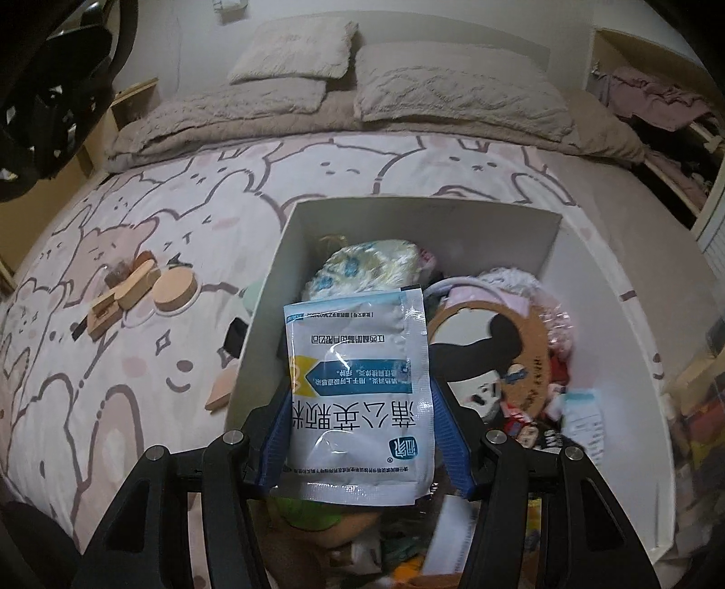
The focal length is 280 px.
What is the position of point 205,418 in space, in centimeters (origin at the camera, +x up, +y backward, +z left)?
(-10.1, -22.1, 15.2)

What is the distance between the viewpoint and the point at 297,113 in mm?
605

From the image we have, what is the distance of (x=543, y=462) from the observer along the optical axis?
6.4cm

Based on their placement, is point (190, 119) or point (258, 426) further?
point (190, 119)

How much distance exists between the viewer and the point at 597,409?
0.510 ft

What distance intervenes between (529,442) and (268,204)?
46.0 centimetres

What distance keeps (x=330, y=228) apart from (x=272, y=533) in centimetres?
23.9

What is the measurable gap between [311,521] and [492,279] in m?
0.26

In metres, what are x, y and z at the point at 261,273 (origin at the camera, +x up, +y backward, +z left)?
(0.047, -0.328, 0.128)

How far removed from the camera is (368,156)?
0.51 metres

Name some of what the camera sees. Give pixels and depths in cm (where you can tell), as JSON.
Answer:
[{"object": "small wooden block", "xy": [222, 385], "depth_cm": 22.8}, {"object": "white box", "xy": [625, 363]}, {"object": "round wooden lid", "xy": [175, 288], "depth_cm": 30.0}]

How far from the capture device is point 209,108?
1.872 feet

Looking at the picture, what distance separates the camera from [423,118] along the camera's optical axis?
60.2 centimetres

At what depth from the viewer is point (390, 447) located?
0.10m

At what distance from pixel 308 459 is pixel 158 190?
744 mm

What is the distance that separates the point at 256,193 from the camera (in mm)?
441

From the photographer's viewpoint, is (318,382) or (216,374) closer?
(318,382)

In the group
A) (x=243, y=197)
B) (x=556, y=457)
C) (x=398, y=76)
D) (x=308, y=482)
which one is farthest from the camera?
(x=398, y=76)
